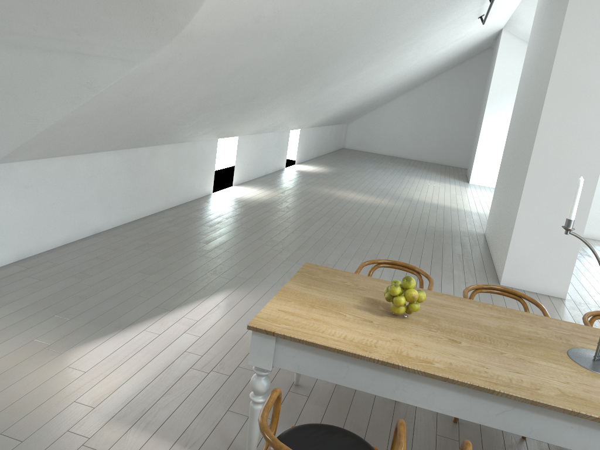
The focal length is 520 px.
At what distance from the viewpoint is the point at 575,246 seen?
18.7ft

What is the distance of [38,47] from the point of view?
153 inches

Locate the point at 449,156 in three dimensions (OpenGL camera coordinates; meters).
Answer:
(5.28, 1.89, -18.38)

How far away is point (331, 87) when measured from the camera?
29.7 ft

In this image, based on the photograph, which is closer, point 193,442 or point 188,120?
point 193,442

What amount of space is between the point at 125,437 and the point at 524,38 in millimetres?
13570

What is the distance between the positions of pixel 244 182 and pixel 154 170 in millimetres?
3315

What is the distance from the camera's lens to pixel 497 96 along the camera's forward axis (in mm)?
13852

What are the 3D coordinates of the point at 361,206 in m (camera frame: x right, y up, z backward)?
(1.10, 0.05, -9.23)

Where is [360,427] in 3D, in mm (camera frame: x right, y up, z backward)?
(352, -1265, -3013)

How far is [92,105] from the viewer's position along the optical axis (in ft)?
13.2

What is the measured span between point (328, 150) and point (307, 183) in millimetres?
6294

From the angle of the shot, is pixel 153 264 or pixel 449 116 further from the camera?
pixel 449 116

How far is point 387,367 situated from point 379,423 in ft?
3.45

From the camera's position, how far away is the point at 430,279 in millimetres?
3561

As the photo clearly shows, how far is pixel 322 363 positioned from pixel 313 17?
3.35 metres

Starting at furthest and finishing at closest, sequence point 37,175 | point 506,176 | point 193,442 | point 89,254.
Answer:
point 506,176 > point 89,254 > point 37,175 > point 193,442

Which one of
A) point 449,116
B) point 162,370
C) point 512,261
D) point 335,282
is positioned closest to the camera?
point 335,282

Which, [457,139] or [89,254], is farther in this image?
[457,139]

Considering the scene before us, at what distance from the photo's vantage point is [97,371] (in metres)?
3.18

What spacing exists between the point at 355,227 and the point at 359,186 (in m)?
3.75

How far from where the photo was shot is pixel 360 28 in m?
5.89

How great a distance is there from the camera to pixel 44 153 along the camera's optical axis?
4.61 metres
